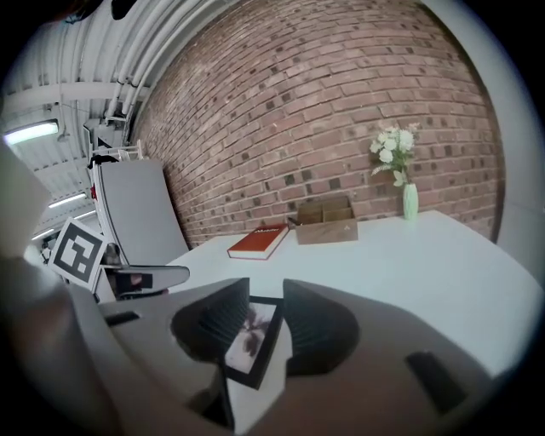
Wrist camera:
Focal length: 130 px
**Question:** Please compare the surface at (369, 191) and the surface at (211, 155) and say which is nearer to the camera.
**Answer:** the surface at (369, 191)

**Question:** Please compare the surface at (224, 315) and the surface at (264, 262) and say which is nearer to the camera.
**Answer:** the surface at (224, 315)

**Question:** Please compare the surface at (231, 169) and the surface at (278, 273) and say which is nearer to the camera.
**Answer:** the surface at (278, 273)

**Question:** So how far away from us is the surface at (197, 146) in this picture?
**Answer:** 0.699 m

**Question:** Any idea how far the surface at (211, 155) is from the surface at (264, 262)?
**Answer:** 0.657 m

